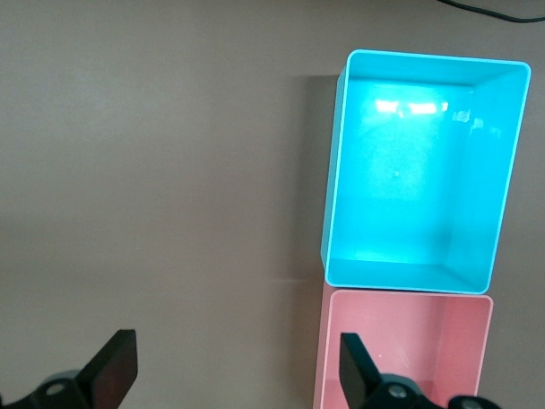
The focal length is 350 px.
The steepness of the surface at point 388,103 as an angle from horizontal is 1°.
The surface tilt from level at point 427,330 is 1°.
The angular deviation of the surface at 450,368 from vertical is 1°.
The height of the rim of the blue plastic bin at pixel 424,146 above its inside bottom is 10 cm.
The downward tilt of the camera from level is 81°.
